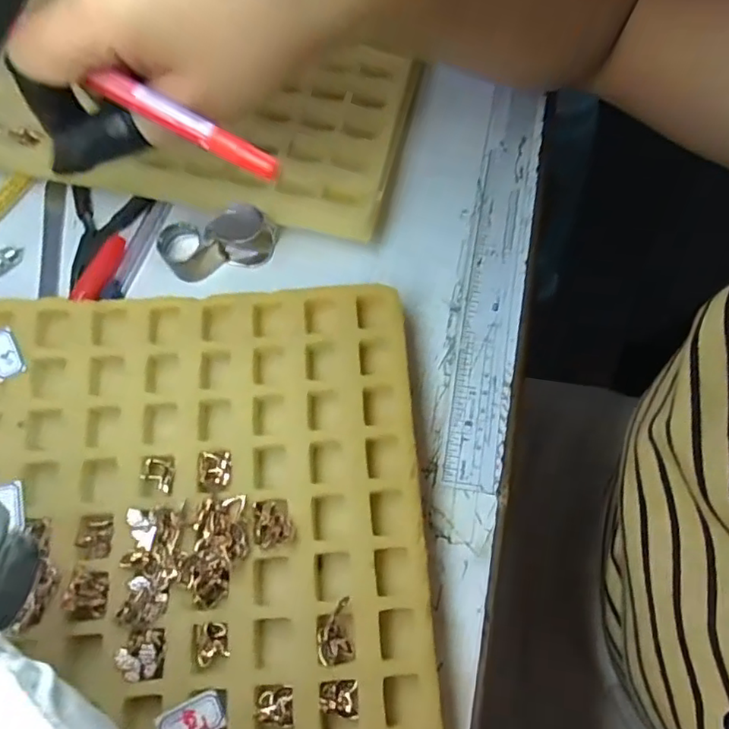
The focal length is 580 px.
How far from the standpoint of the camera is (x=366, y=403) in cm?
27.3

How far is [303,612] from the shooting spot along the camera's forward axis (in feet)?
0.798

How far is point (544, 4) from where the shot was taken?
284 mm

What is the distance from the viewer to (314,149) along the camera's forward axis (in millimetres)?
334

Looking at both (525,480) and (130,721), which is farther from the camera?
(525,480)

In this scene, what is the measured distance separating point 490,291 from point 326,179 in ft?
0.358

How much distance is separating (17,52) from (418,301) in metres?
0.195

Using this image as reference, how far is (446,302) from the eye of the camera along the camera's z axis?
0.320 metres

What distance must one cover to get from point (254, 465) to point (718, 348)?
21.0cm

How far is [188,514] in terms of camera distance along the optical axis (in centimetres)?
26.0

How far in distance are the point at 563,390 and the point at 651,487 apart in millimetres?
374

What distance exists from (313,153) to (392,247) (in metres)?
0.069

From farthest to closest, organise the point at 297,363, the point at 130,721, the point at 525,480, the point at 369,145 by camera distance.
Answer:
the point at 525,480 > the point at 369,145 > the point at 297,363 > the point at 130,721

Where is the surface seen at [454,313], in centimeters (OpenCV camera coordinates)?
(5.0, -2.8, 31.6)

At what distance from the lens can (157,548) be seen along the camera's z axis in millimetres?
251

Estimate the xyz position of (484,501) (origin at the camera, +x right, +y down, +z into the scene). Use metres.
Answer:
(0.058, 0.066, 0.274)

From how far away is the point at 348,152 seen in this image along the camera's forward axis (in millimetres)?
334

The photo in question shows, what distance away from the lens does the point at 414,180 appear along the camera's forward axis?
13.38 inches

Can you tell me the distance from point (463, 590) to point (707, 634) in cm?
10.0

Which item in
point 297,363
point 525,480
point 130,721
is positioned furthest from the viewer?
point 525,480

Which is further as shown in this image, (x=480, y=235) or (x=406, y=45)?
(x=480, y=235)

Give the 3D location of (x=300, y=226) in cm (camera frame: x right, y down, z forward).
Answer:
(-3.4, -7.4, 32.4)

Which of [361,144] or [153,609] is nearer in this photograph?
[153,609]
